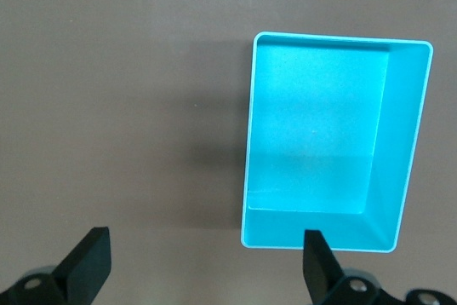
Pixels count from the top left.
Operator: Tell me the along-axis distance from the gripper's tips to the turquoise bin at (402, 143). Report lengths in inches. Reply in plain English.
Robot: Still 12.8 inches.
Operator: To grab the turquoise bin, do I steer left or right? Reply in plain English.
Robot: Right.
